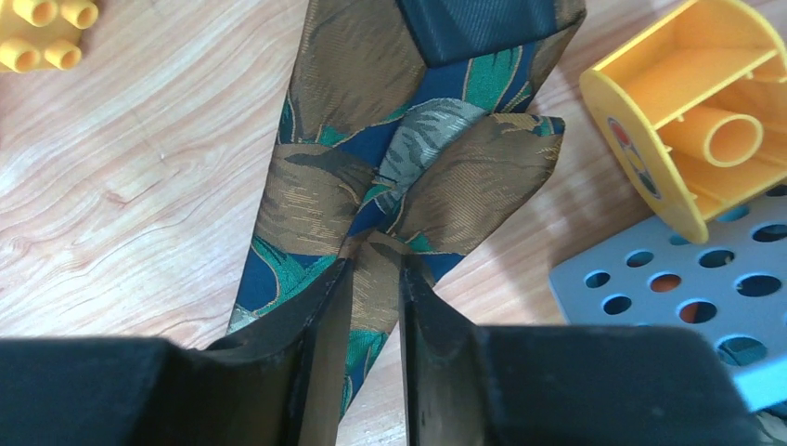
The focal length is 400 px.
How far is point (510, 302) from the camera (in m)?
0.169
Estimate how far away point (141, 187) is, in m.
0.158
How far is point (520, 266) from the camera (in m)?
0.162
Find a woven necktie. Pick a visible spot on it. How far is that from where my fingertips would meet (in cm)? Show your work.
Where the fingertips would meet: pixel (373, 269), depth ≈ 14.9 cm
Woven necktie: pixel (414, 152), depth ≈ 13.8 cm
Ahead = object depth − fingertip depth = 13.8 − 14.9 = -1.1 cm
Right of the fingertips ≈ 1.5 cm
Down from the fingertips ≈ -4.1 cm
Distance = √(ahead² + right² + down²) = √((-1.1)² + 1.5² + (-4.1)²) = 4.5 cm
